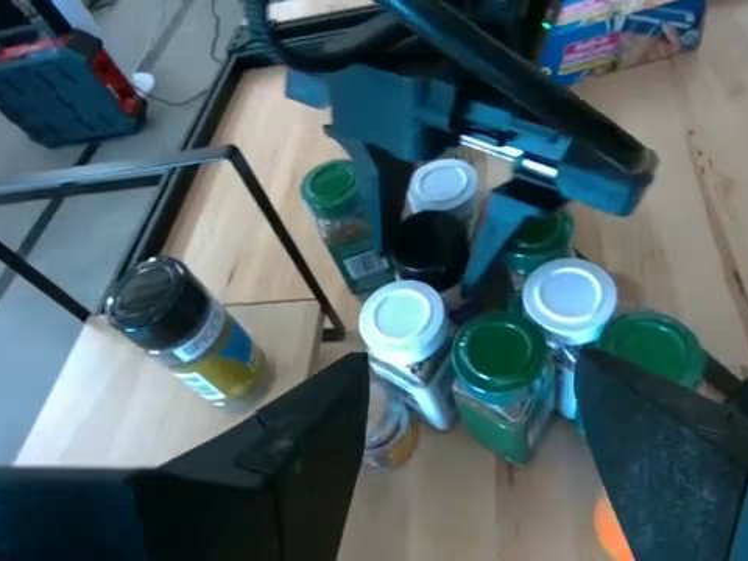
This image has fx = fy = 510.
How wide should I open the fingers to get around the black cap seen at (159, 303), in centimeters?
4.1 centimeters
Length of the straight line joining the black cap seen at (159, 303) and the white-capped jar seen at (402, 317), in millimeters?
117 millimeters
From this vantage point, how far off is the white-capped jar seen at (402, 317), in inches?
10.1 inches
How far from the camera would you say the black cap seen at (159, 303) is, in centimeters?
23.9 centimeters
